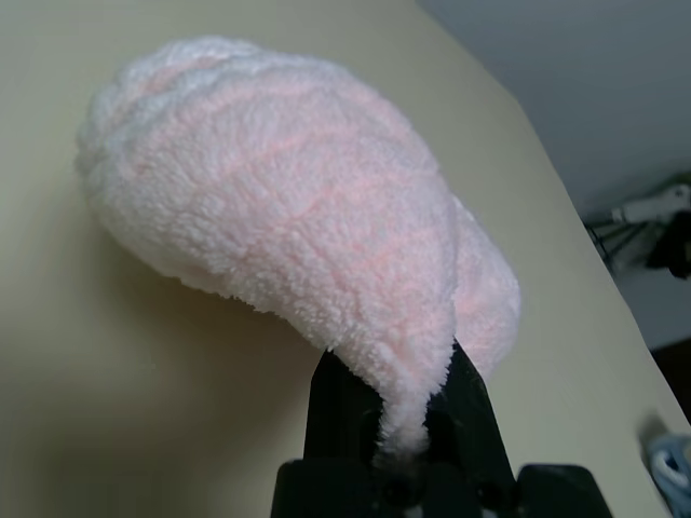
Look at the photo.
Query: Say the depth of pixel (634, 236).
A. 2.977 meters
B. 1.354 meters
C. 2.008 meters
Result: C. 2.008 meters
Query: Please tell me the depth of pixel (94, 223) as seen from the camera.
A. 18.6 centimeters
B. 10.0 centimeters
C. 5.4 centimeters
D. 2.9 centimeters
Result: A. 18.6 centimeters
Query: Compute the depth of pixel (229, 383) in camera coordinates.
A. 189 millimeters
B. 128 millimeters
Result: A. 189 millimeters
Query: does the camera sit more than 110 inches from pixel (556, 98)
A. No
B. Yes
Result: A. No
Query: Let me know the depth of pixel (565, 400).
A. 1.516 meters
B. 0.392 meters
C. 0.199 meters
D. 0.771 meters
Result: B. 0.392 meters
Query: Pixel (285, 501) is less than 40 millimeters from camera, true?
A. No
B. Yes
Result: A. No
